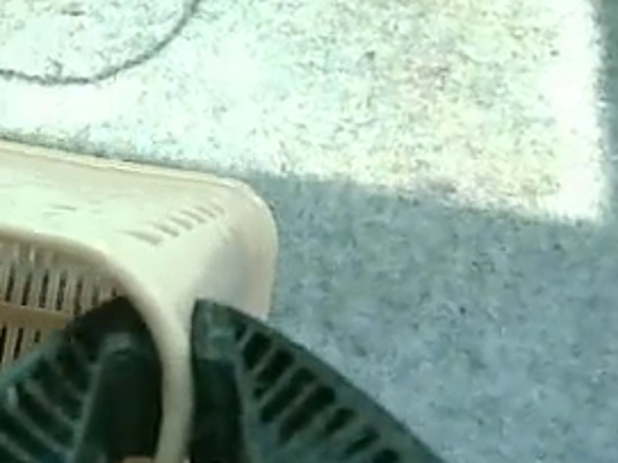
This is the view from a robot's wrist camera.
distance from the surface at (149, 397) to the surface at (425, 288)? In centimetres, please.

19.8 centimeters

Distance of the surface at (550, 393) from the lens? In centimetres, please.

30.1 centimeters

distance camera the surface at (557, 46)
In centimetres, please.

35.5 centimeters

what is distance of the surface at (119, 142) to the camera
In centimetres, please.

31.7 centimeters

How far away from the viewer does the surface at (521, 90) sit? In centimetres, please.

34.5 centimeters

How far off is the surface at (425, 288) from whoever took this picture? In centimetres, please.

30.9 centimeters

